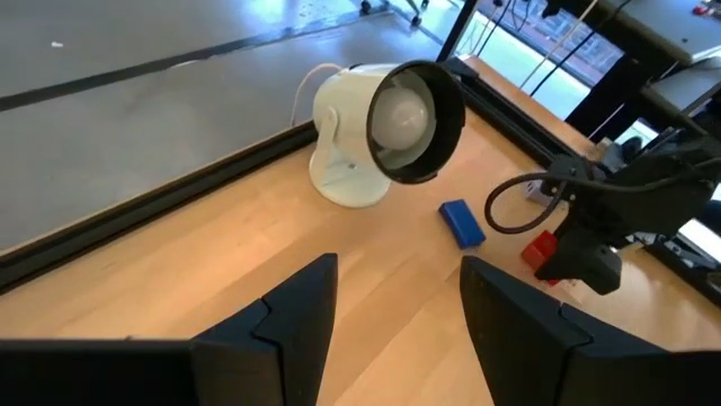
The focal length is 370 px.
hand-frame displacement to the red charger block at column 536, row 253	right 207 mm, then down 156 mm, then forward 315 mm
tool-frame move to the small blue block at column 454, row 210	right 104 mm, then down 107 mm, then forward 339 mm
